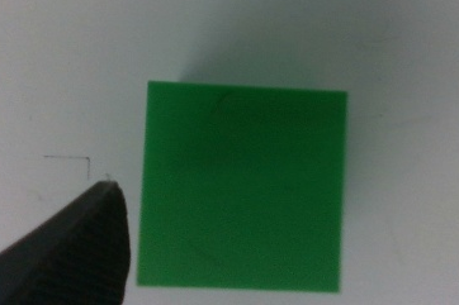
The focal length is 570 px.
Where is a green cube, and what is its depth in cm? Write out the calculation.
Pixel: (242, 201)
Opposite edges: (143, 183), (342, 191)
Size in the image = sqrt((342 - 143)**2 + (191 - 183)**2) = 199 px
Real size ~ 5.0 cm
Distance = focal length * real size / size in the image = 570 * 5.0 / 199 = 14.3 cm
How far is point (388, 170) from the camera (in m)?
0.189
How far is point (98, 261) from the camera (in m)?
0.101
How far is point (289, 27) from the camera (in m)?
0.187
